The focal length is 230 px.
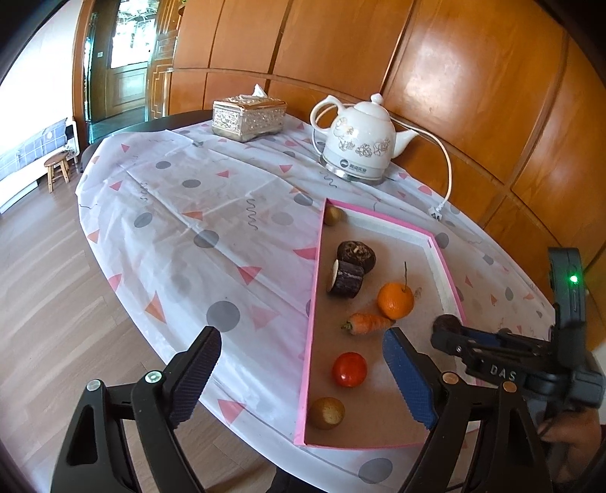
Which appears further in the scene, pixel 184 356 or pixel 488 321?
pixel 488 321

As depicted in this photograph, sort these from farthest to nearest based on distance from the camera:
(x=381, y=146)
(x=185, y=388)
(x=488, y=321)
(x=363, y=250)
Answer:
(x=381, y=146)
(x=488, y=321)
(x=363, y=250)
(x=185, y=388)

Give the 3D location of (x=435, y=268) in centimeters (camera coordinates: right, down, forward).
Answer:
(20.0, 0.6, 30.7)

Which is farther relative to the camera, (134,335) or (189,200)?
(134,335)

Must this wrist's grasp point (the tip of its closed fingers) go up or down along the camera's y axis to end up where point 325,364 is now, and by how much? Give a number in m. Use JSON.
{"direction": "down", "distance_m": 0.052}

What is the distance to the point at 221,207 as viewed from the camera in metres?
0.306

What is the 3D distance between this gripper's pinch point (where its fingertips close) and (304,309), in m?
0.095

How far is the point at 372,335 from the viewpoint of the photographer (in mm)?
219

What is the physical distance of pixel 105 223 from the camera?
0.242 metres

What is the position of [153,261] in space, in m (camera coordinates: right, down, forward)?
(-0.163, -0.003, 0.221)

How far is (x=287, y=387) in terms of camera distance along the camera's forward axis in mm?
173

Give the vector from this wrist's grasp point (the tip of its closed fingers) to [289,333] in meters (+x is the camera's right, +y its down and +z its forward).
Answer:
(-0.011, 0.028, 0.074)

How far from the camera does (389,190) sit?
0.478 meters

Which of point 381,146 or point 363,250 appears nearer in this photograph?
point 363,250

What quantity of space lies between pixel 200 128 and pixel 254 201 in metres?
0.409

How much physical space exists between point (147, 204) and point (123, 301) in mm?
146

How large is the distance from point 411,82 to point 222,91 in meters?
0.709

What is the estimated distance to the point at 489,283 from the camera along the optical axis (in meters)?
0.361

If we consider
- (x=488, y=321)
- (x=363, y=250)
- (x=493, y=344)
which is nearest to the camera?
(x=493, y=344)

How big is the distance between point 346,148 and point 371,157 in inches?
2.10

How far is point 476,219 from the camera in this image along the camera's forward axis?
1.546ft

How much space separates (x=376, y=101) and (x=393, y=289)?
0.402 meters

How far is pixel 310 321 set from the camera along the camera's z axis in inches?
7.27

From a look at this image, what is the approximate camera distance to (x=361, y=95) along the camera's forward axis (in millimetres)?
485

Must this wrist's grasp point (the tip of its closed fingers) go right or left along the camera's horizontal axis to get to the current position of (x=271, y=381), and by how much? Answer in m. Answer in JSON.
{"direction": "left", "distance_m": 0.024}

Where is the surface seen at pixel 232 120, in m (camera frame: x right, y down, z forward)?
(-0.162, -0.339, 0.455)

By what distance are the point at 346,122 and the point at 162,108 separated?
131.3 cm
